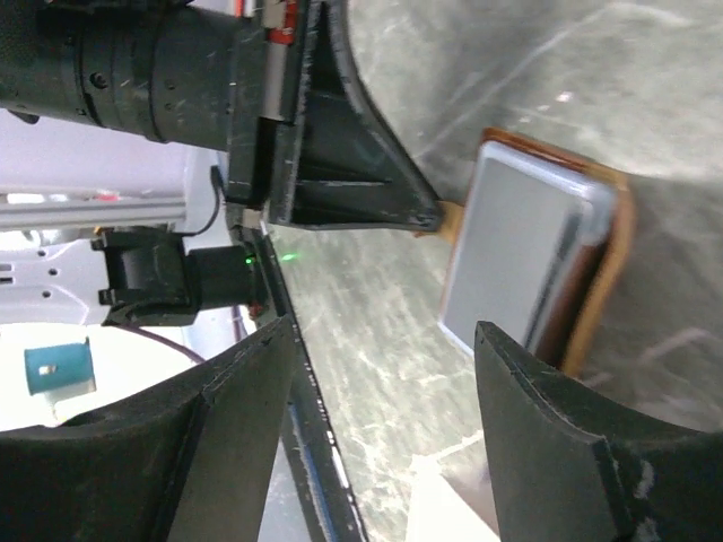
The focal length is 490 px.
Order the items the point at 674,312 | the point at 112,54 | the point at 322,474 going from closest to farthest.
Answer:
the point at 674,312 < the point at 112,54 < the point at 322,474

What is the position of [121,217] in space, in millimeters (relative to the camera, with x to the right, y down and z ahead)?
(-370, -83, 787)

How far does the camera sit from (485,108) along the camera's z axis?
0.225m

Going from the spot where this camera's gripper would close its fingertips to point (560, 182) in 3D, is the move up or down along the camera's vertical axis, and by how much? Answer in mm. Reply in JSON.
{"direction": "up", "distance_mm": 51}

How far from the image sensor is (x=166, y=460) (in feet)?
0.235

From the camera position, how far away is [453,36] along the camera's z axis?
0.238 metres

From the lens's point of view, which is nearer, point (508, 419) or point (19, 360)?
point (508, 419)

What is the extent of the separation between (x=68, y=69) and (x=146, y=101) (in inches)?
1.08

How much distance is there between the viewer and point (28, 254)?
1.297 ft

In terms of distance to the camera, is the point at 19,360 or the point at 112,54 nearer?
the point at 112,54

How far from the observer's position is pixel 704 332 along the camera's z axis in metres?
0.152

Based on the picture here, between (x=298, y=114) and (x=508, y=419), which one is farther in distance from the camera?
(x=298, y=114)

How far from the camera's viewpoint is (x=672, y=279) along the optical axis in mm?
159

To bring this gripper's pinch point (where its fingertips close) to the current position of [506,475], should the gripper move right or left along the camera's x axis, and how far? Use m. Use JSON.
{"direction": "right", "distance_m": 0.024}

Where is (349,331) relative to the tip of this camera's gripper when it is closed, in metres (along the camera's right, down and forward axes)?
(-0.015, 0.028, 0.226)

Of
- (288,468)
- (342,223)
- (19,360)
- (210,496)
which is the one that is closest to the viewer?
(210,496)

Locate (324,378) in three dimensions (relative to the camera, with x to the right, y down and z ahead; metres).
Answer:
(-0.031, 0.093, 0.426)

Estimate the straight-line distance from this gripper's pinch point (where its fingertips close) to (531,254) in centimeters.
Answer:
7.9

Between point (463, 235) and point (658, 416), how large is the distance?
109 millimetres

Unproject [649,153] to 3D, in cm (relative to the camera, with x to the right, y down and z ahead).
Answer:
(10.0, -4.1, 16.1)

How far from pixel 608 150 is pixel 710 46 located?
44 mm

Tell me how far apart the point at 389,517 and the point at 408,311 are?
0.162 meters

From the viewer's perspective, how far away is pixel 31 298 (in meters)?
0.388

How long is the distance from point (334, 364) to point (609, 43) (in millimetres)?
304

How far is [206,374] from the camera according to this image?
0.332 ft

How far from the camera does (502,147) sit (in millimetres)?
205

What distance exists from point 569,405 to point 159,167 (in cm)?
78.8
